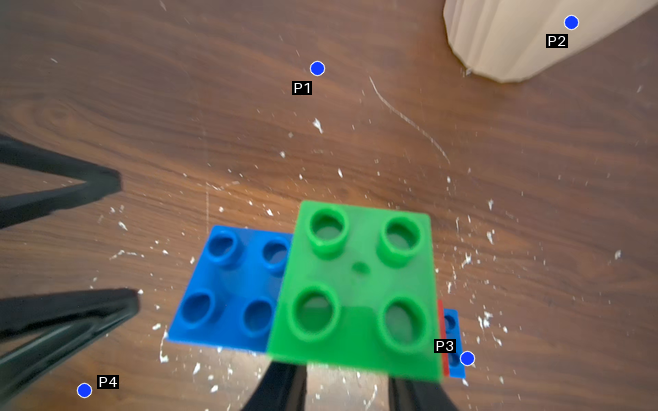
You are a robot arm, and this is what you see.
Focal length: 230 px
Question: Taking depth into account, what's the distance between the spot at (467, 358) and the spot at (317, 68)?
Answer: 0.363 m

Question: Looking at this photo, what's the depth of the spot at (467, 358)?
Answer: 0.259 m

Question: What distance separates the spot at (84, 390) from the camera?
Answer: 0.251 m

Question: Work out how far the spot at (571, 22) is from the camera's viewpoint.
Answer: 0.196 m

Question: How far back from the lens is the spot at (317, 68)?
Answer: 0.285 m

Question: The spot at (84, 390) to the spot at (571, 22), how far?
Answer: 0.583 m

